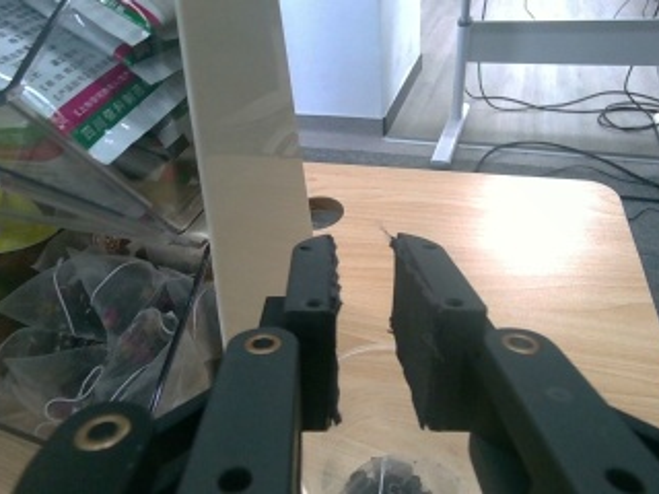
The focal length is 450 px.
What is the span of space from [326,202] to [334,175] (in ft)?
0.15

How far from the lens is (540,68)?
2099 mm

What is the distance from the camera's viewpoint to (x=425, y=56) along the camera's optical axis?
239.7 cm

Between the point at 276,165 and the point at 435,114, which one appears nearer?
the point at 276,165

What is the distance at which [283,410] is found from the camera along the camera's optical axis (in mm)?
59

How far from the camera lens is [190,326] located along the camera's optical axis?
0.20 meters

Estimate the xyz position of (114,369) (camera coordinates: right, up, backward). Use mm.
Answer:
(-101, -57, -207)

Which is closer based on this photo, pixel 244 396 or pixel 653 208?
pixel 244 396

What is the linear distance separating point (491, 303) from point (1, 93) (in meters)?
0.28

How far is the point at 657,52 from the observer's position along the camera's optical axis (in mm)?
1419

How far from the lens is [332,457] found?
0.758 feet

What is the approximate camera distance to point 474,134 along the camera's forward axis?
68.45 inches

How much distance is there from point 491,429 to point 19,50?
165 mm

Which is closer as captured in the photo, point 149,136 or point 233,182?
point 149,136

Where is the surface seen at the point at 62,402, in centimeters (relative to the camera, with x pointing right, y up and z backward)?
(-12.6, -7.3, -20.8)

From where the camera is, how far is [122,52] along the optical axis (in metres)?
0.14

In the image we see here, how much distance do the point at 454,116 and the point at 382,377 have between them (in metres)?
1.66
